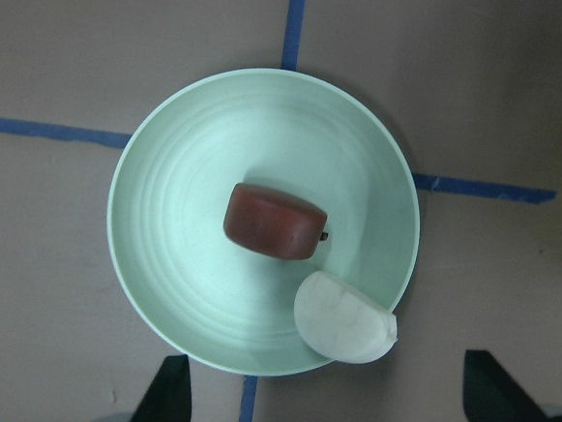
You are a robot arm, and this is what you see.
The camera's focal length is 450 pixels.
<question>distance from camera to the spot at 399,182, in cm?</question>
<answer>I'd estimate 27.3 cm.</answer>
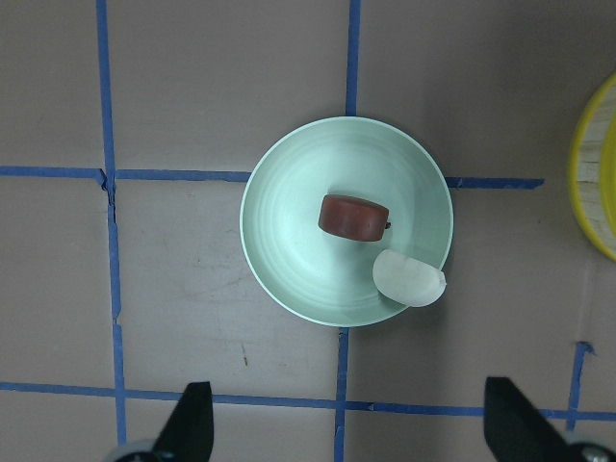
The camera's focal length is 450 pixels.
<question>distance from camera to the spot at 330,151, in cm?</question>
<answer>I'd estimate 42.3 cm.</answer>
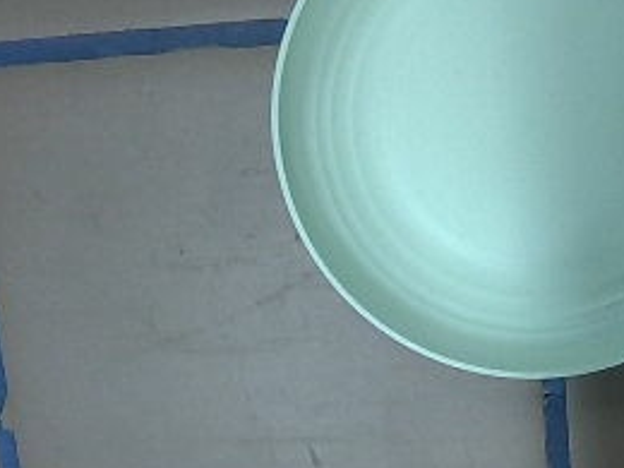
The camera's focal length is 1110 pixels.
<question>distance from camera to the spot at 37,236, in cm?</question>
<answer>I'd estimate 48.1 cm.</answer>
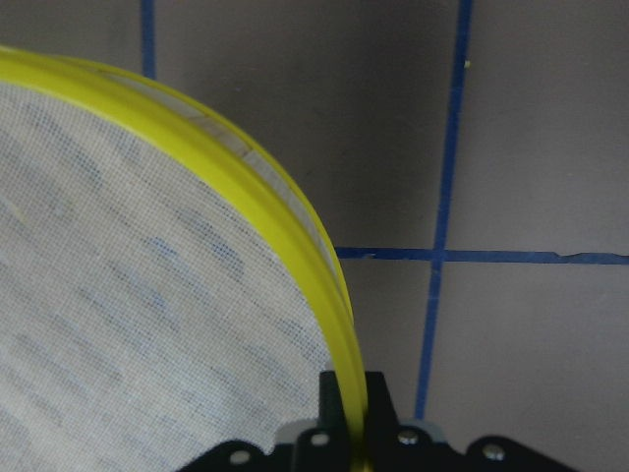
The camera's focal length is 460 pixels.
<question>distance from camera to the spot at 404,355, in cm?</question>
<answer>I'd estimate 41.3 cm.</answer>
